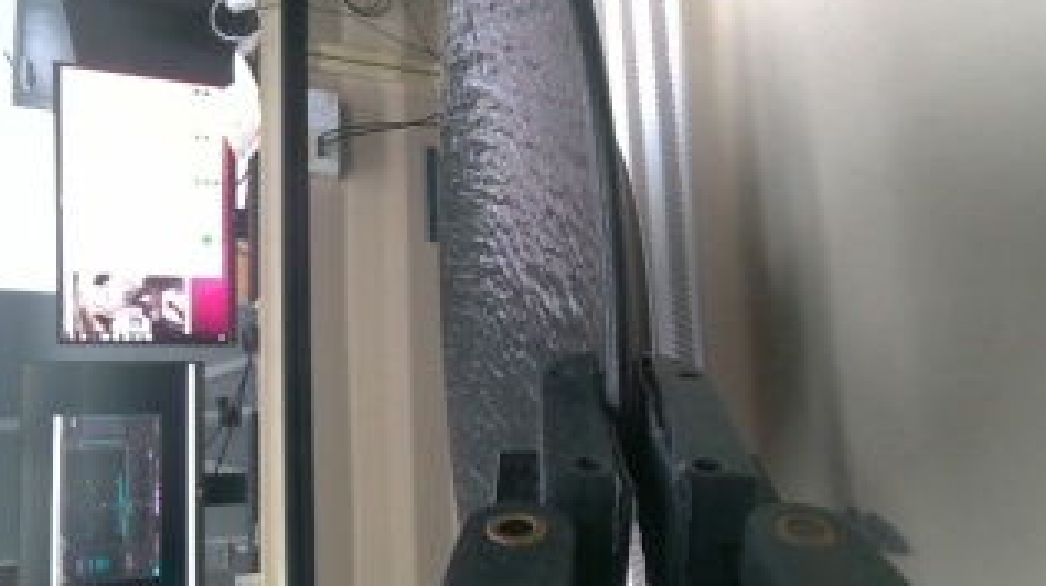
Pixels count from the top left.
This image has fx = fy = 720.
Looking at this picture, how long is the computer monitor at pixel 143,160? 2.0 feet
